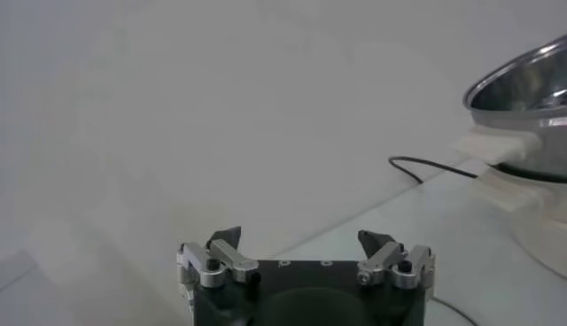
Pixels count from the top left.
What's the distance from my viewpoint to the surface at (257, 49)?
57.0 cm
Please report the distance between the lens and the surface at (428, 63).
62.7 cm
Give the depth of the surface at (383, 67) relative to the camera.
61.5 cm
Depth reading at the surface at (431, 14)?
60.3 cm
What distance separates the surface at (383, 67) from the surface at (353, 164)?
21.4 cm
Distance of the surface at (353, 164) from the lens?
65.6 cm
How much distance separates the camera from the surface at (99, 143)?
56.5 cm
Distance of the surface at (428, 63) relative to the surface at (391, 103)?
11.6 cm
